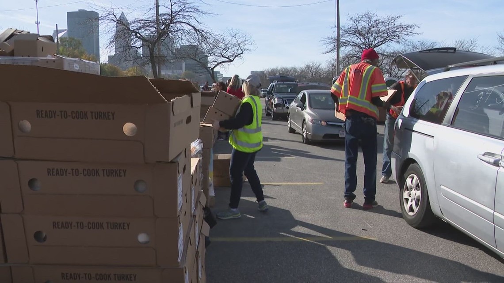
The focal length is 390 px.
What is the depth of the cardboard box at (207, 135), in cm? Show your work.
Edges: (207, 123), (207, 148)
Real size ≈ 32.7 cm
Apparent size = 148 - 123 = 25 px
Depth = focal length × real size / apparent size = 390 × 32.7 / 25 = 510.1 cm
